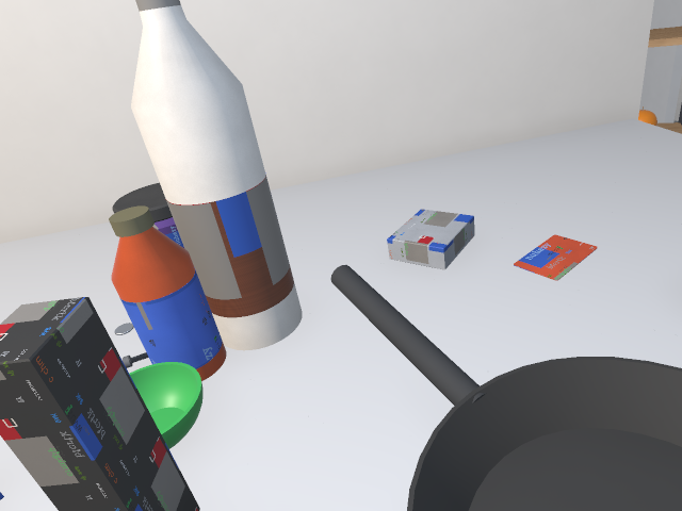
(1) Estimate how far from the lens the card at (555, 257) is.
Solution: Approximately 51.0 cm
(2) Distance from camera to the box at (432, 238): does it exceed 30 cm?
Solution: Yes
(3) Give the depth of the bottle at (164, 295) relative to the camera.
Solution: Approximately 39.4 cm
